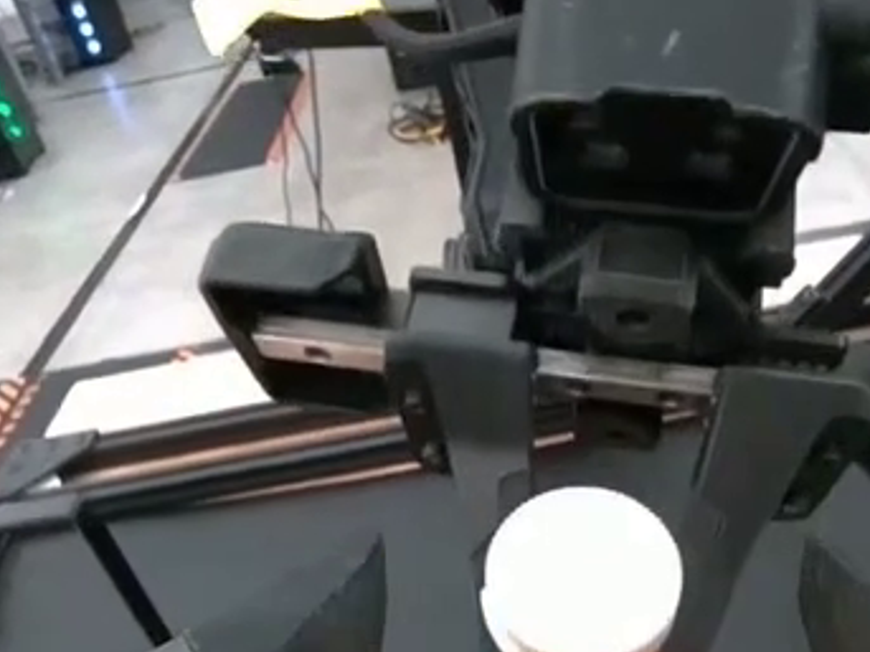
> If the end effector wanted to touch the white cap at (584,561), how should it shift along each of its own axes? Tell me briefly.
Move 0.1 centimetres left, 0.2 centimetres up and 0.2 centimetres forward.
